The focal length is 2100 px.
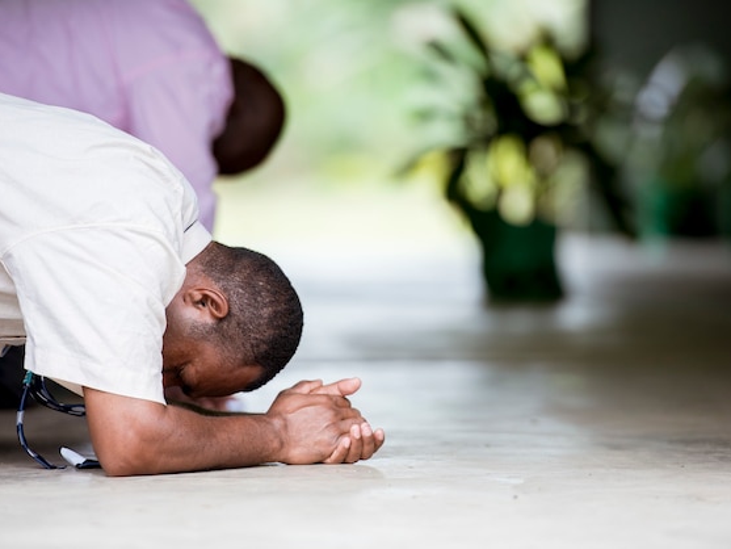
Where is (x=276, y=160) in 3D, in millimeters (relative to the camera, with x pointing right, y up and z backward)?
(-995, 1266, -23370)

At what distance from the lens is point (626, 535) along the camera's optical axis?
263 centimetres

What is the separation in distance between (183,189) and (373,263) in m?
10.9

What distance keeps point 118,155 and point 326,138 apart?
67.7ft

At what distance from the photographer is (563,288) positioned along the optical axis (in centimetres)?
1044

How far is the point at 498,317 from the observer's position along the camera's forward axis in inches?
341

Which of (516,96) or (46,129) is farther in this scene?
(516,96)

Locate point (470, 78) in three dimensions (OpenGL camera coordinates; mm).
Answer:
(529, 988, -10556)

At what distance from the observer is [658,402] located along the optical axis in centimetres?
499

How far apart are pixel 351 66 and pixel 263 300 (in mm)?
20627

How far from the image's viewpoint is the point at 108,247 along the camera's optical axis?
282 cm

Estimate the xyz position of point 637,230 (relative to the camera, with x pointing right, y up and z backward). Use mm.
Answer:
(1314, 213, -10137)

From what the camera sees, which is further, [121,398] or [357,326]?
[357,326]

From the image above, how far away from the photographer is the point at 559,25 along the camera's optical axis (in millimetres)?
21511

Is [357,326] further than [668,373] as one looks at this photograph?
Yes

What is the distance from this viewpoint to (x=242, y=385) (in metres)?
3.17

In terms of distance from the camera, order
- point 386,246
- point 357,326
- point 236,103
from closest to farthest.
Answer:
point 236,103 → point 357,326 → point 386,246

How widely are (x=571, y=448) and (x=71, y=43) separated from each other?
1359 millimetres

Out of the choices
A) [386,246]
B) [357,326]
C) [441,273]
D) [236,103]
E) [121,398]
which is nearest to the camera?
[121,398]

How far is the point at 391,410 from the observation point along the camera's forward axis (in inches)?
185

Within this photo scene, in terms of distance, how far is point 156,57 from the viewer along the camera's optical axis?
4.36m

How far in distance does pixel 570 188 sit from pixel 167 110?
15907 millimetres

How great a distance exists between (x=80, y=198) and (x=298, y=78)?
20.7 meters
